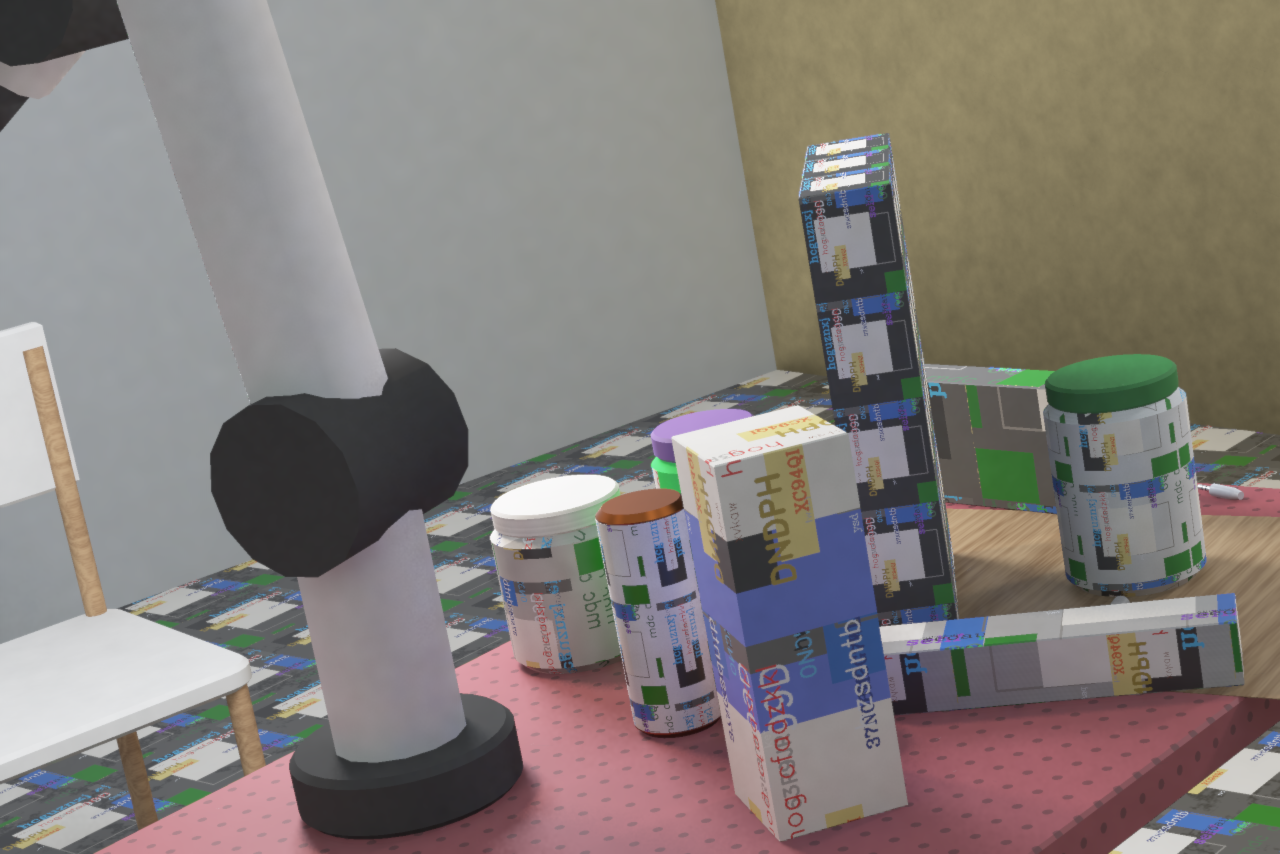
Operator: Would the box located at (878,373) go between two walls 0.073 m apart? Yes or no?
Robot: yes
Operator: What's the camera's distance to the plug in metres? Roughly is fine. Digits only.
Robot: 1.6
Operator: Please tell me the depth of the can located at (658,613) as seen from the camera. [metres] Roughly is fine. Digits only.
Robot: 1.4
Operator: In this picture, how far from the camera is the jar located at (1124,475) in metres? Roughly is fine. Digits only.
Robot: 1.5
Operator: what length is the box located at (878,373)
[metres] Roughly is fine. Digits only.
Robot: 0.3
